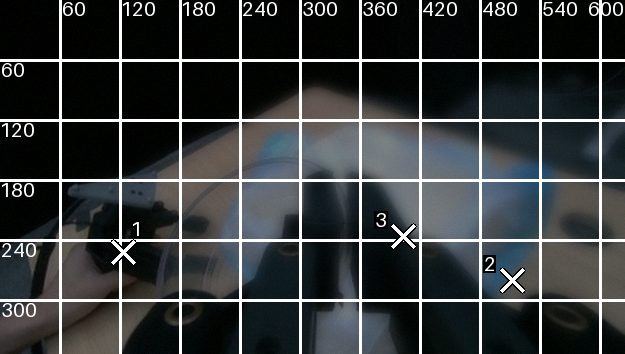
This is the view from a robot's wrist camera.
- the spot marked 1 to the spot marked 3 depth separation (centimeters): 24.9
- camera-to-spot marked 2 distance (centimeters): 32.9
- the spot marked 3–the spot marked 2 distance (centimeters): 32.7
